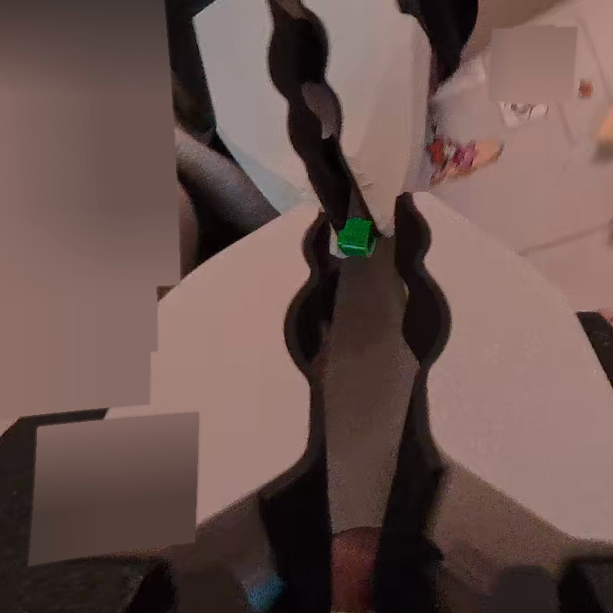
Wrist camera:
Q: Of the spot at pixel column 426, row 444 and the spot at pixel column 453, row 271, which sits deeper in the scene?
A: the spot at pixel column 453, row 271
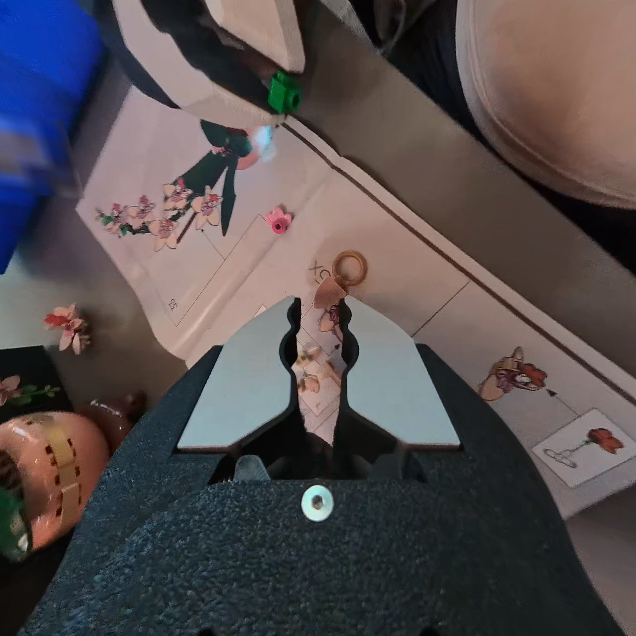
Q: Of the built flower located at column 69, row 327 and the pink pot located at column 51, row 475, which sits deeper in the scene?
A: the built flower
